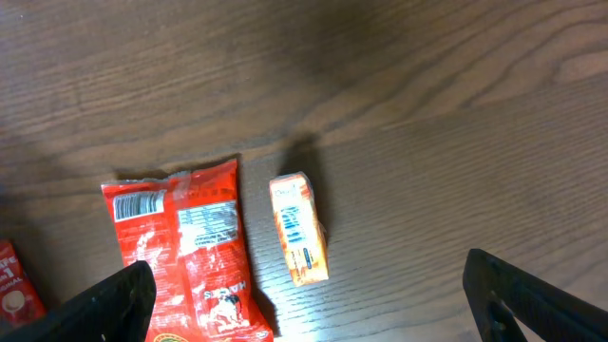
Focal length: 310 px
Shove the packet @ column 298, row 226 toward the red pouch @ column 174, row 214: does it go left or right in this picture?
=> Left
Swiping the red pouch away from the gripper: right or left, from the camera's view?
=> Left
